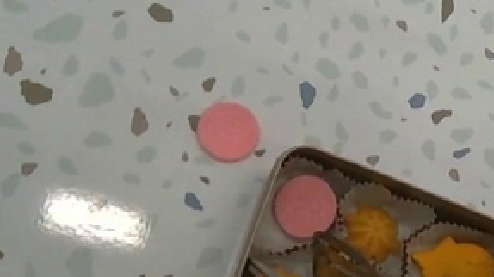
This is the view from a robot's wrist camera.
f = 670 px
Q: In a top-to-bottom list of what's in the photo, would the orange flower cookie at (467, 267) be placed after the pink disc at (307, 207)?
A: Yes.
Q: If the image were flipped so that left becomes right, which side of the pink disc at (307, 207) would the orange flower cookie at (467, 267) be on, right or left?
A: Left.
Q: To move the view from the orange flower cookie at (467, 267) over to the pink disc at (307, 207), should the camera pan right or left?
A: Left.
